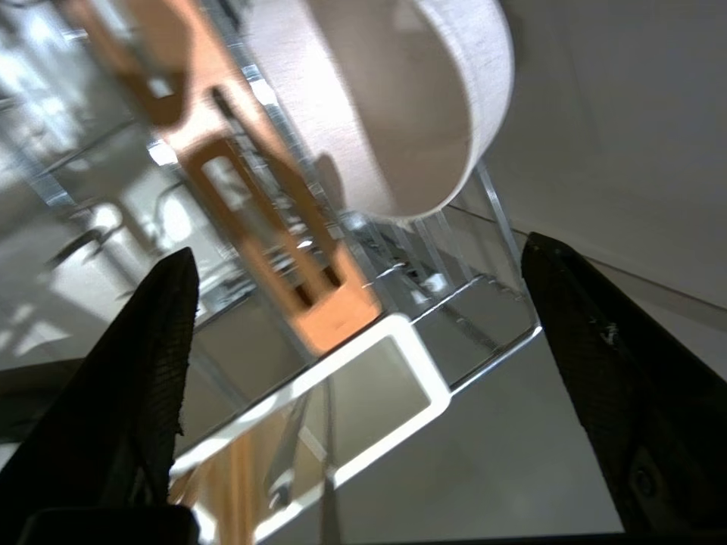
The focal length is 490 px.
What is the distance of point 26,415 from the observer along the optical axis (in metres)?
0.60

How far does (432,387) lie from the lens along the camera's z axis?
0.28 meters

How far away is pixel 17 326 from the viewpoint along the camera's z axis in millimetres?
716

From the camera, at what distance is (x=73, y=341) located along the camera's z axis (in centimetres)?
75.0

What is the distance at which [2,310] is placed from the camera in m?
0.70

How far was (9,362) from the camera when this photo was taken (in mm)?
727

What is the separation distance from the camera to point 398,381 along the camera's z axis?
29.6 centimetres

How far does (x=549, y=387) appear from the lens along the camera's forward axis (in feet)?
1.17

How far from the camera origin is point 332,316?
0.25m
